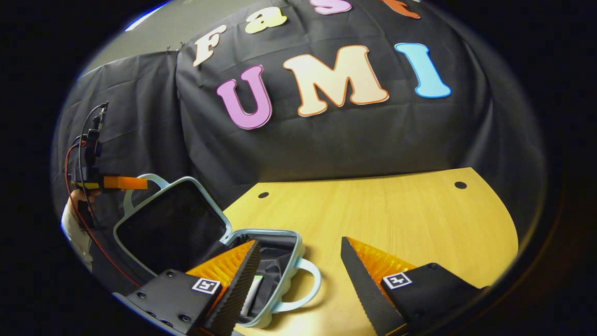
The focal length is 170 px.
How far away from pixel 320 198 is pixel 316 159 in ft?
0.652

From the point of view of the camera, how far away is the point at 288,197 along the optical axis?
2.234 feet

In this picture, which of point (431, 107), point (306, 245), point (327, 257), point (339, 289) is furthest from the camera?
point (431, 107)

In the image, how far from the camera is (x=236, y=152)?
78.9cm

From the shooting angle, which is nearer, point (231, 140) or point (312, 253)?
point (312, 253)

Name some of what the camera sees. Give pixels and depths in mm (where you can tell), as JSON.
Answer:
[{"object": "wooden counter", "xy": [396, 224], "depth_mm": 392}, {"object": "base handle", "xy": [302, 286], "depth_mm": 280}, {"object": "white sleeve", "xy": [73, 224]}, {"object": "light skin care tube", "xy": [251, 299]}, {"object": "black cloth wall", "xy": [328, 137], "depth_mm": 653}, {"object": "suitcase", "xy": [181, 223]}]

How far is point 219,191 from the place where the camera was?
915 millimetres

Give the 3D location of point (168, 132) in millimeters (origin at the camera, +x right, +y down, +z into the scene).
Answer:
(-760, -240, 724)

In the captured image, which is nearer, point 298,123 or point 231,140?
point 298,123

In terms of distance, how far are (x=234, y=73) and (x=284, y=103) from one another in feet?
1.100

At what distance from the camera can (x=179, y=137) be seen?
80.0 centimetres

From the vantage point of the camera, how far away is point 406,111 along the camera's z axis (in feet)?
1.683

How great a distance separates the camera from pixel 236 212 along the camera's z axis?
0.662 meters

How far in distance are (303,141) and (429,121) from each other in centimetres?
55.6

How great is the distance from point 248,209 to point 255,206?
33mm

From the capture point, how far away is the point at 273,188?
31.11 inches

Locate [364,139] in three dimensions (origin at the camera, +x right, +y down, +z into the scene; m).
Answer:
(0.263, -0.130, 0.617)

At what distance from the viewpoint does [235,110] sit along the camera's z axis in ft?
2.287
